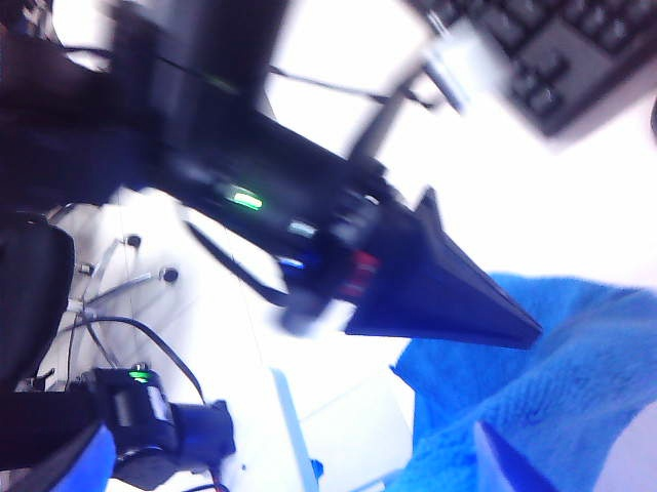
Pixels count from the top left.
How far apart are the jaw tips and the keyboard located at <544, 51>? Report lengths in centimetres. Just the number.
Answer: 34.3
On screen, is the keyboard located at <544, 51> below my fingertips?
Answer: no
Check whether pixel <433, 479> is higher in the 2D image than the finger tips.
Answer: no
